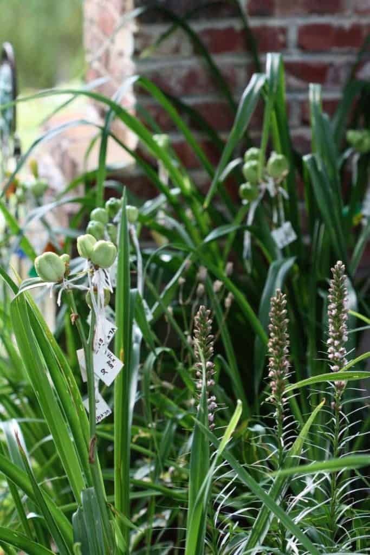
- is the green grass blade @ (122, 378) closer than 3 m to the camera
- Yes.
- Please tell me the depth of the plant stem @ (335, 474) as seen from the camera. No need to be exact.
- 1.11 m.
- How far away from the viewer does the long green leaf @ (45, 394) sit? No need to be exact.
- 1.16 m.
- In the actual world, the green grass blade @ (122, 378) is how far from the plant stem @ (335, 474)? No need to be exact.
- 0.24 m.
